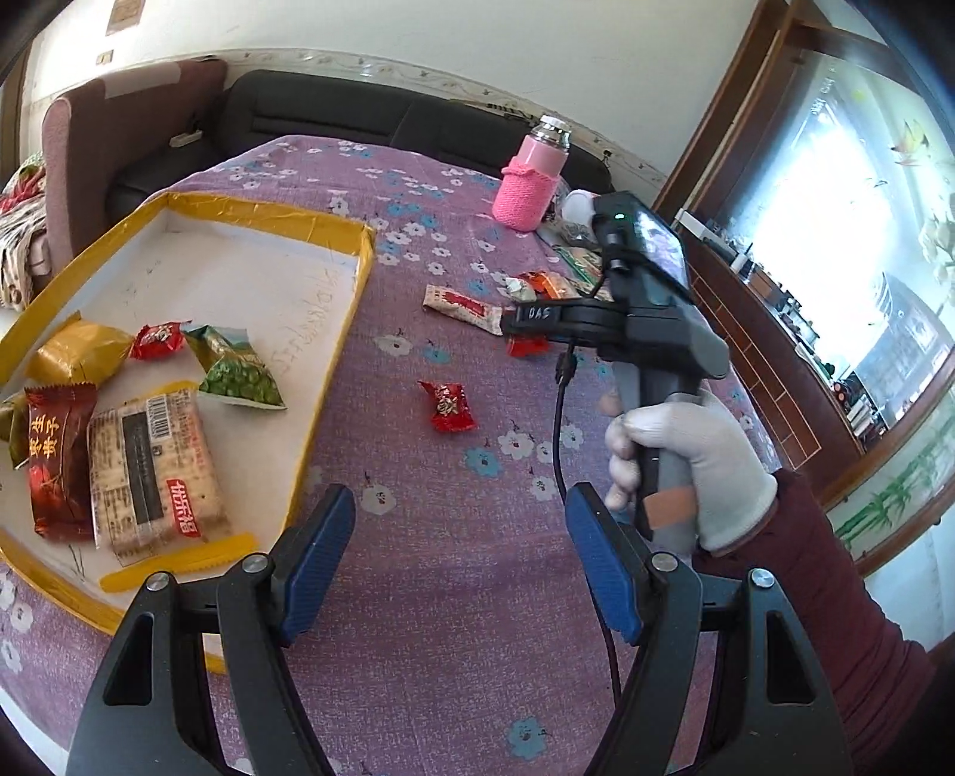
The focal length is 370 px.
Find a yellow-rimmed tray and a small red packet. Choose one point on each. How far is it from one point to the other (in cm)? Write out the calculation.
Yellow-rimmed tray: pixel (283, 273), depth ≈ 27.0 cm
Small red packet: pixel (452, 416), depth ≈ 23.3 cm
Gap in the image plane ≈ 18.1 cm
Depth gap = 27.0 - 23.3 = 3.7 cm
Total distance = √(gap in the image plane² + depth gap²) = √(18.1² + 3.7²) = 18.5 cm
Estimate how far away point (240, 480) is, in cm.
15.7
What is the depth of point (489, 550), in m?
0.18
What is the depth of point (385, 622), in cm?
14.0
